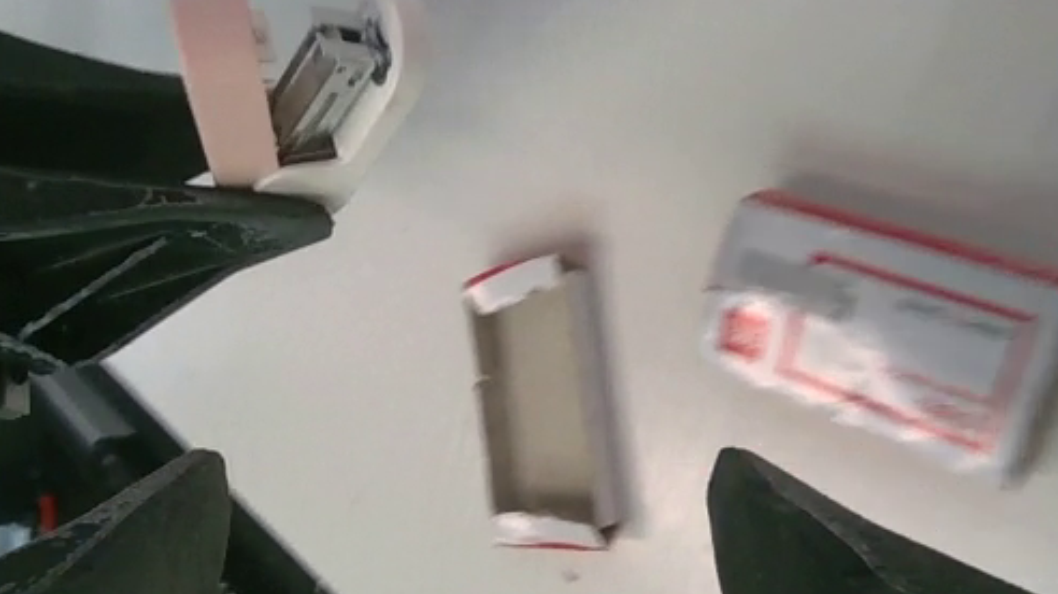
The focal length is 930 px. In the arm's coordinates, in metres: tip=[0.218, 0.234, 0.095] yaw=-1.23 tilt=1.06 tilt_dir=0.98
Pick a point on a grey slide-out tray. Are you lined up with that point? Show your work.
Grey slide-out tray: pixel (545, 407)
Where the gripper would land, going straight down: (755, 403)
Error right in the image ≈ -0.062 m
Error up in the image ≈ -0.009 m
Image right, in the arm's axes = (cos(yaw), sin(yaw)) = (cos(-1.23), sin(-1.23)) = (0.334, -0.942)
Image up, in the arm's axes = (-sin(yaw), cos(yaw)) = (0.942, 0.334)
Move = error right × image right + error up × image up = -0.062 × (0.334, -0.942) + (-0.009) × (0.942, 0.334) = (-0.029, 0.055) m
New position = tip + move = (0.218, 0.234) + (-0.029, 0.055) = (0.189, 0.289) m
Distance to move = √((-0.029)² + 0.055²) = 0.062 m
Lined up (within 0.02 m)? 0.062 ≥ 0.02, so no
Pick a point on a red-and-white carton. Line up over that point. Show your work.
Red-and-white carton: pixel (906, 334)
Where the gripper would land, going straight down: (755, 403)
Error right in the image ≈ 0.039 m
Error up in the image ≈ 0.019 m
Image right, in the arm's axes = (cos(yaw), sin(yaw)) = (cos(-1.23), sin(-1.23)) = (0.334, -0.942)
Image up, in the arm's axes = (-sin(yaw), cos(yaw)) = (0.942, 0.334)
Move = error right × image right + error up × image up = 0.039 × (0.334, -0.942) + 0.019 × (0.942, 0.334) = (0.031, -0.030) m
New position = tip + move = (0.218, 0.234) + (0.031, -0.030) = (0.249, 0.204) m
Distance to move = √(0.031² + (-0.030)²) = 0.043 m
Lined up already (within 0.02 m)? 0.043 ≥ 0.02, so no
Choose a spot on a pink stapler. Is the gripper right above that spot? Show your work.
Pink stapler: pixel (302, 80)
Where the gripper would land, going straight down: (755, 403)
Error right in the image ≈ -0.065 m
Error up in the image ≈ 0.071 m
Image right, in the arm's axes = (cos(yaw), sin(yaw)) = (cos(-1.23), sin(-1.23)) = (0.334, -0.942)
Image up, in the arm's axes = (-sin(yaw), cos(yaw)) = (0.942, 0.334)
Move = error right × image right + error up × image up = -0.065 × (0.334, -0.942) + 0.071 × (0.942, 0.334) = (0.045, 0.085) m
New position = tip + move = (0.218, 0.234) + (0.045, 0.085) = (0.263, 0.319) m
Distance to move = √(0.045² + 0.085²) = 0.096 m
Lined up (within 0.02 m)? 0.096 ≥ 0.02, so no
